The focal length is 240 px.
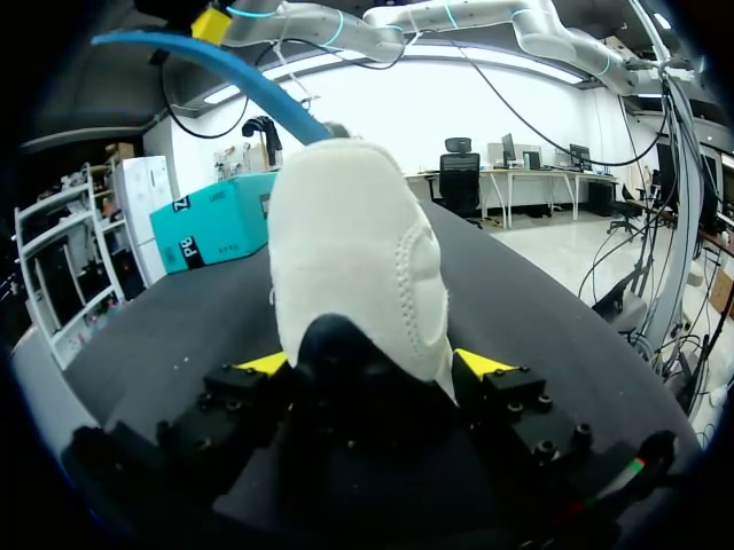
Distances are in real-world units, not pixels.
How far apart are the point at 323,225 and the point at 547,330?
16.2 centimetres

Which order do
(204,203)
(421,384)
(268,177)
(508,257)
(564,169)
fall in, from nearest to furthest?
(421,384), (508,257), (204,203), (268,177), (564,169)

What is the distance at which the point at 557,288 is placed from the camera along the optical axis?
0.176 meters

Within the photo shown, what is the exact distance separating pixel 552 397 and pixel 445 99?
145.53 inches

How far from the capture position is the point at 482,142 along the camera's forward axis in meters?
2.916

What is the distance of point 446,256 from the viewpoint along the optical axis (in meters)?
0.282

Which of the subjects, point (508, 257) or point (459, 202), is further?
point (459, 202)

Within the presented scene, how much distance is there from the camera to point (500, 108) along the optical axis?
8.782 ft

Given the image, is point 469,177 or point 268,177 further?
point 469,177

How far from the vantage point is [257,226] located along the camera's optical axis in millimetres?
456

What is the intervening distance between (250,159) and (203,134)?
123.2 centimetres

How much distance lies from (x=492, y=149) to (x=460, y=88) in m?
1.039

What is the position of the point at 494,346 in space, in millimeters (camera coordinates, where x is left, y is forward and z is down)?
(-78, 135, 49)

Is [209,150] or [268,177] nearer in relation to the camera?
[268,177]

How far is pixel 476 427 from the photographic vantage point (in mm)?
71

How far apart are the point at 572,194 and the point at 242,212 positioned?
14.553 ft

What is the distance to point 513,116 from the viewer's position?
8.900 ft

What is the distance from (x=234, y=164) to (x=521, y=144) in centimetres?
444.7

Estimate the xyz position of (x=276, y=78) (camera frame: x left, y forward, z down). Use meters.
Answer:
(1.360, 2.438, -2.737)

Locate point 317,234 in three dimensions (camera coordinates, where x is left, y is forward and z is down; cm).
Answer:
(1.5, 6.5, -1.0)

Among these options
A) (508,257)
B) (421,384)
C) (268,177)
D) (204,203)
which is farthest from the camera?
(268,177)

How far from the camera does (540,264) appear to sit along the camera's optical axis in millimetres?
1742

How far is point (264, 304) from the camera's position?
0.235 m
